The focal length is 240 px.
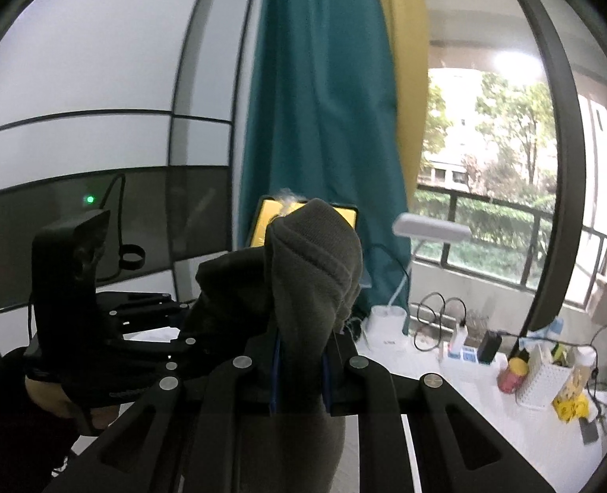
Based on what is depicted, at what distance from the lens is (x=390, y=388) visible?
6.1 cm

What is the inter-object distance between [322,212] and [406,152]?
429 mm

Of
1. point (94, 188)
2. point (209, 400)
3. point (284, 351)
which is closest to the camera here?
point (209, 400)

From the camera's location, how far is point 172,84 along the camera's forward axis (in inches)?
16.42

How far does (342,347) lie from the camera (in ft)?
0.287

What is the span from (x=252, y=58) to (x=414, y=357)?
2.930 ft

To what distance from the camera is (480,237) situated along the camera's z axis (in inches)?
63.99

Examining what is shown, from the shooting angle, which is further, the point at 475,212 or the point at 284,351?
the point at 475,212

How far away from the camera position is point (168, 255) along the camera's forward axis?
54.2 centimetres

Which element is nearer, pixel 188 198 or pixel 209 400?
pixel 209 400

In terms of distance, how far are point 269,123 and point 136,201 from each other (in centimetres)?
40.6

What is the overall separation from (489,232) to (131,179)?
2.223 meters

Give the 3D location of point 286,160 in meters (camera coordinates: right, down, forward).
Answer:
(-0.046, -0.235, 0.635)

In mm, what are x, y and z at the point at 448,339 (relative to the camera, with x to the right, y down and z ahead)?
(355, 224, 487)

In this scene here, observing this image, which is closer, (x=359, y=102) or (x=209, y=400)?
(x=209, y=400)

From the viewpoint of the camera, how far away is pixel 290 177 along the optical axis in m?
0.636

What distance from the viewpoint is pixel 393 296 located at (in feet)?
1.732

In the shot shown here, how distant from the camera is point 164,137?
453 millimetres

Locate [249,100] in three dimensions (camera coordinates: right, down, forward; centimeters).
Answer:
(-14.3, -39.0, 55.5)

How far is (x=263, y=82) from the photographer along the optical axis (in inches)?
22.05

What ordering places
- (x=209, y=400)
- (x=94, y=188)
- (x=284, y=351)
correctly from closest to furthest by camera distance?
1. (x=209, y=400)
2. (x=284, y=351)
3. (x=94, y=188)

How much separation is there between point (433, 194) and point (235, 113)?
169.8 cm

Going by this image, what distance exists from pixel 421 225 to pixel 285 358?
325 mm
